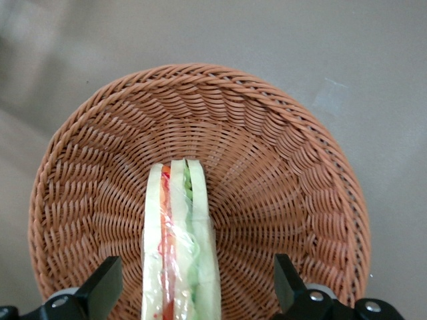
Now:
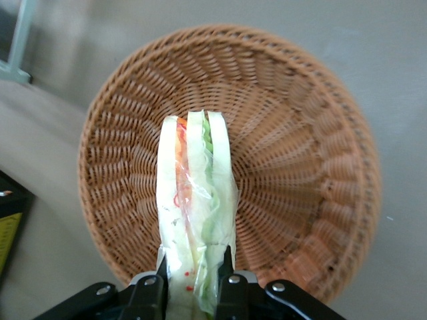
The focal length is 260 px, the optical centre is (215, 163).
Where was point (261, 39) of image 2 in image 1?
[255, 87]
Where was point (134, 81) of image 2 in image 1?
[109, 112]
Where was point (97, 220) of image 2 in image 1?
[49, 269]
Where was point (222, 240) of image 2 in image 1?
moved
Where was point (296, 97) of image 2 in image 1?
[285, 146]
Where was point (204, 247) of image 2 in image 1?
moved
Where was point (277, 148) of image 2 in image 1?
[262, 197]
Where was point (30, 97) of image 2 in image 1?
out of view
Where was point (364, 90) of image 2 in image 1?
[350, 143]
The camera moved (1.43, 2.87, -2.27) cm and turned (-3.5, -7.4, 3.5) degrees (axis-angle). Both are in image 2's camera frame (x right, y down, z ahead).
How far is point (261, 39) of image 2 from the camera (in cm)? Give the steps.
Same point in image 1: (255, 87)
Lens distortion: small
Without the rotation = (255, 87) rotated by (3.5, 7.4, -3.5) degrees = (286, 63)
Disparity in x = 286 - 261 = 25 px
Pixels from centre = 286 - 215 = 71 px
Depth = (focal length * move right - pixels from centre * move ahead) / disparity = (260 * 1.43 - 71 * (-2.27)) / 25 = (371.8 - (-161.17)) / 25 = 532.97 / 25 = 21.3 cm
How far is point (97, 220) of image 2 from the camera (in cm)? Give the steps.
Same point in image 1: (49, 269)
Lens distortion: small
Without the rotation = (49, 269) rotated by (3.5, 7.4, -3.5) degrees = (101, 253)
Disparity in y = 253 - 220 = 33 px
Pixels from centre = 253 - 163 = 90 px
Depth = (focal length * move down - pixels from centre * move ahead) / disparity = (260 * 2.87 - 90 * (-2.27)) / 33 = (746.2 - (-204.3)) / 33 = 950.5 / 33 = 28.8 cm
